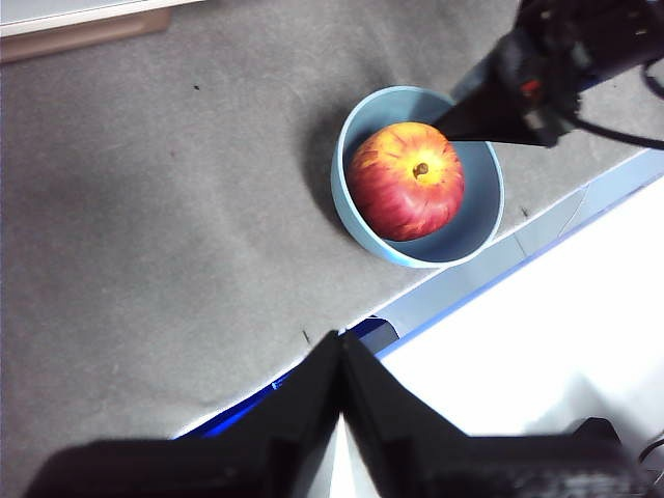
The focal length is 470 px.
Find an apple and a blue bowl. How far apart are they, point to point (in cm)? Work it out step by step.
Apple: pixel (405, 175), depth: about 27.7 cm
Blue bowl: pixel (454, 243), depth: about 31.3 cm
Offset across the image: about 5.5 cm
Depth offset = 31.3 - 27.7 = 3.6 cm
Straight-line distance = sqrt(offset across the image^2 + depth offset^2) = sqrt(5.5^2 + 3.6^2) = 6.6 cm
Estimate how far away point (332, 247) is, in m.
0.319
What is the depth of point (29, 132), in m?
0.262
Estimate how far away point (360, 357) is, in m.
0.110
